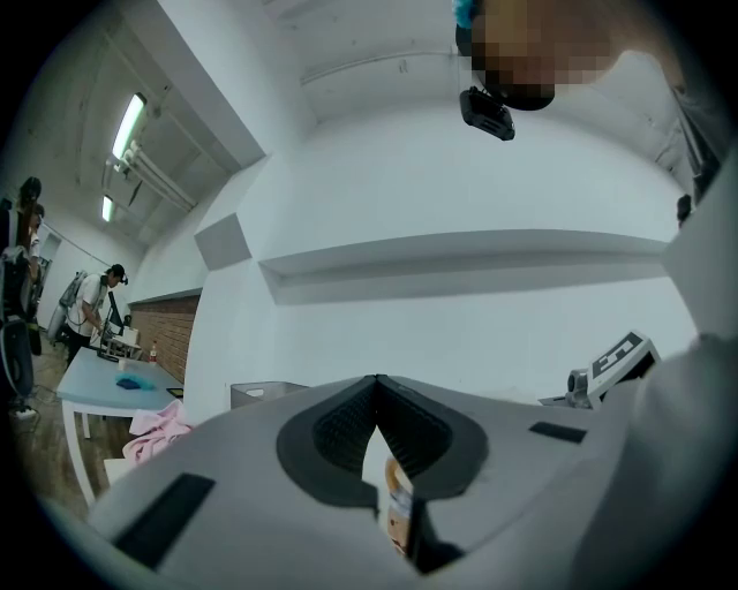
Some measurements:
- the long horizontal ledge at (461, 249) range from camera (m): 0.552
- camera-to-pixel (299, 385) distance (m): 0.588
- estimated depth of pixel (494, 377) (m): 0.442
